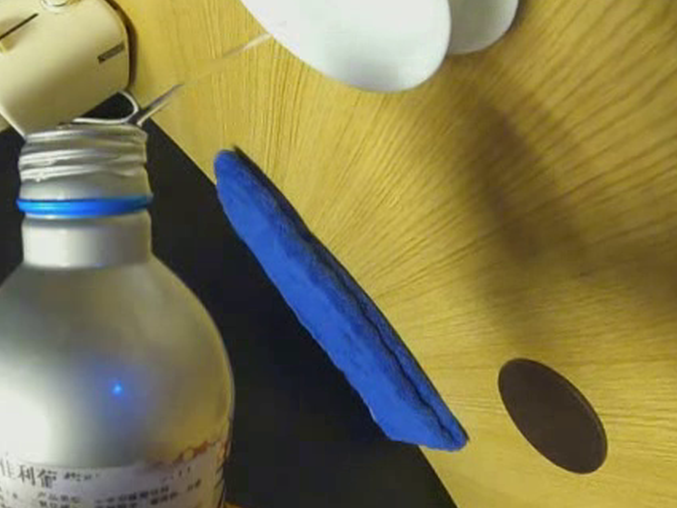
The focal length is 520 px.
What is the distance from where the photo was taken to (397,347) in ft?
1.348

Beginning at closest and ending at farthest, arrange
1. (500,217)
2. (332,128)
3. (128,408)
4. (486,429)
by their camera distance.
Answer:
(128,408)
(500,217)
(332,128)
(486,429)

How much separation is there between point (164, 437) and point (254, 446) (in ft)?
1.424

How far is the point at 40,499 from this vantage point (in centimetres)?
6.4

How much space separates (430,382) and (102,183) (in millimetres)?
376

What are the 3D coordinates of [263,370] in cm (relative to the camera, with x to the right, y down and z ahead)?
(-7.2, 13.1, 49.7)

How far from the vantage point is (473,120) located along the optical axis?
0.668ft

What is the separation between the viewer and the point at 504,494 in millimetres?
401

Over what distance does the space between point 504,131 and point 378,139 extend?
9.2 centimetres

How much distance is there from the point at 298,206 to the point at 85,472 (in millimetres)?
348

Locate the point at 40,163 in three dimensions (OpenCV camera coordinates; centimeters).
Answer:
(-4.8, -1.9, 7.4)

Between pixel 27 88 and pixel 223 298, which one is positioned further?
pixel 223 298

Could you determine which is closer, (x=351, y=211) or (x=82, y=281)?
(x=82, y=281)

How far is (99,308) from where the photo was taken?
7.5 centimetres

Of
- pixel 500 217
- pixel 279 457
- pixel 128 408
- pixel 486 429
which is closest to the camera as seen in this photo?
pixel 128 408

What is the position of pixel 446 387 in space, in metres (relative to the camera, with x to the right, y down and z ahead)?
(0.093, 0.112, 0.392)

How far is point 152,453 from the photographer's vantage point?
0.236ft

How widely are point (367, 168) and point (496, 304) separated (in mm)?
113

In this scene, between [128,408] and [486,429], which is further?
[486,429]

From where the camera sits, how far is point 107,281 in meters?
0.078

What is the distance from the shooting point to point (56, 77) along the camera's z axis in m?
0.337

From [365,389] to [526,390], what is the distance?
0.752ft

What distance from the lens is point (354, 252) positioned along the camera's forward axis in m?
0.388
